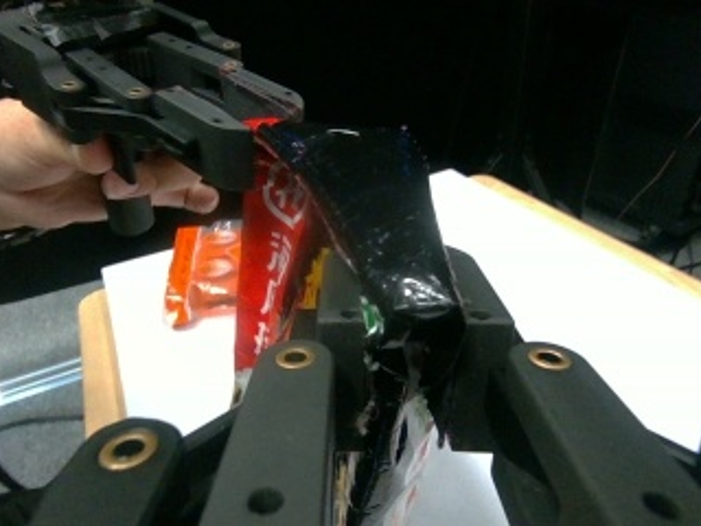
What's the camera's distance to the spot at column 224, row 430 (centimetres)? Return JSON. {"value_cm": 6.8}
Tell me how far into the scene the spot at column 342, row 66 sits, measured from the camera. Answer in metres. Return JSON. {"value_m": 1.293}
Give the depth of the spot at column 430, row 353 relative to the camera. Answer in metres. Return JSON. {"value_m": 0.079}
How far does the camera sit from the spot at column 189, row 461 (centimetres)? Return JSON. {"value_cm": 6.2}
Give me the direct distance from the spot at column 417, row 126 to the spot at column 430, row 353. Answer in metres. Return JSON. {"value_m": 1.502}
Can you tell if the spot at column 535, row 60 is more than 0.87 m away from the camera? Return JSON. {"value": true}
